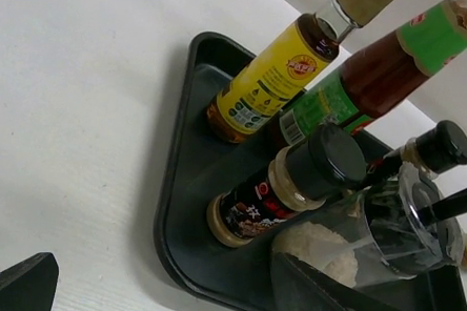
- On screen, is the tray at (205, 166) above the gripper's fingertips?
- Yes.
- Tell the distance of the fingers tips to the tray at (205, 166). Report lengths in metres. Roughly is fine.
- The gap is 0.18 metres.
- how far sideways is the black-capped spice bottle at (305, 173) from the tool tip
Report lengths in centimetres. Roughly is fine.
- I'd say 8 centimetres right.
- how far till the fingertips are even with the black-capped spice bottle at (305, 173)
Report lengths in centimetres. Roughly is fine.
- Estimated 8 centimetres.
